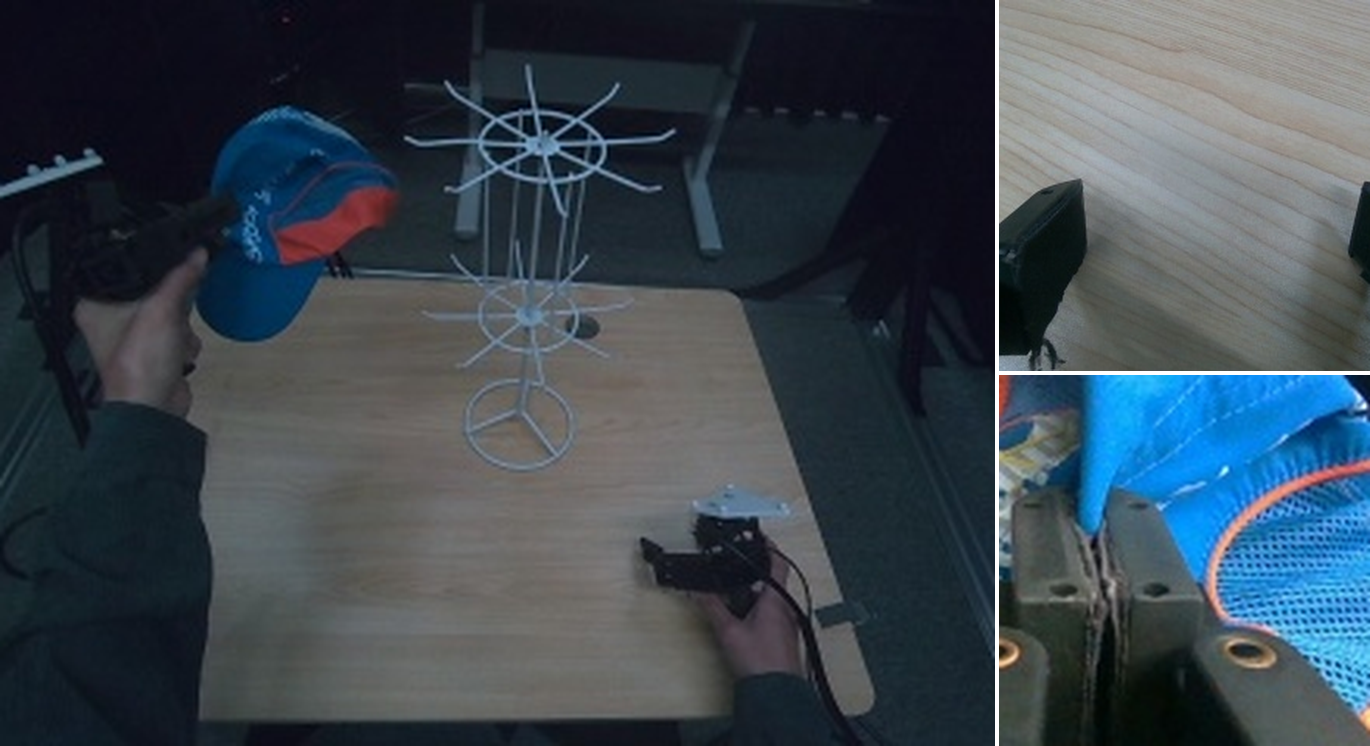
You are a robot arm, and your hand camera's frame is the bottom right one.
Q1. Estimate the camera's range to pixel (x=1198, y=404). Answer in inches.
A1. approx. 5.4 in

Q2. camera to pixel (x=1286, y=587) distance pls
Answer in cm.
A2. approx. 13.9 cm

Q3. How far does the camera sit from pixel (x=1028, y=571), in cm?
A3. approx. 8.4 cm

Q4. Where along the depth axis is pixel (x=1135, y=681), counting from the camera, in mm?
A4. approx. 83 mm

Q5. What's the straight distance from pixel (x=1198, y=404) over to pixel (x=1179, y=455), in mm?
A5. approx. 11 mm

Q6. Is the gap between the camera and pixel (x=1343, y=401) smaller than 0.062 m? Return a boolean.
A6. false

